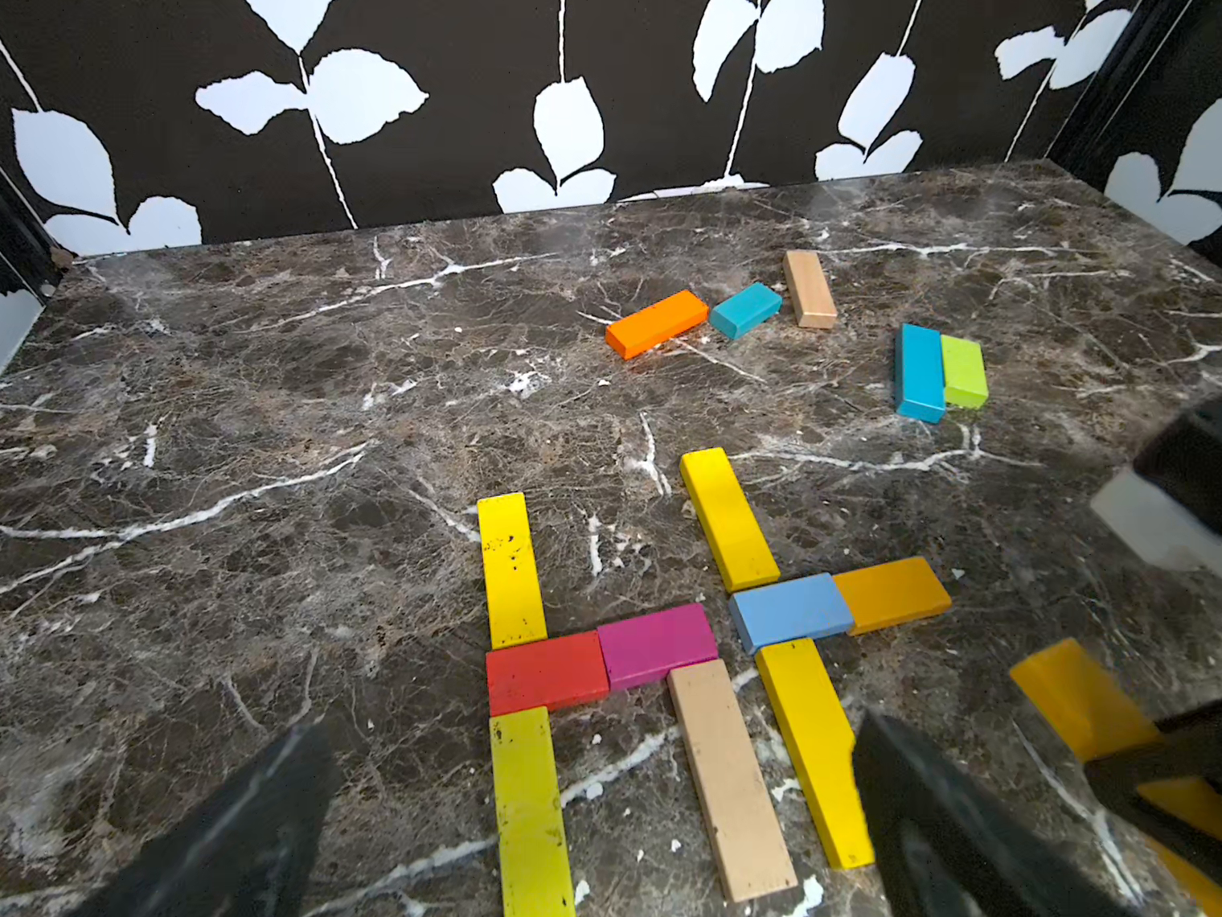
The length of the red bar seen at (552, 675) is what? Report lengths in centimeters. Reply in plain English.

5.9 cm end to end.

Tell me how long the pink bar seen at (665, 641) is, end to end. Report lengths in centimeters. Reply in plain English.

It's 5.9 cm long.

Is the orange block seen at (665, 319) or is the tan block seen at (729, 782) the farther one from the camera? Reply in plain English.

The orange block, I'd say.

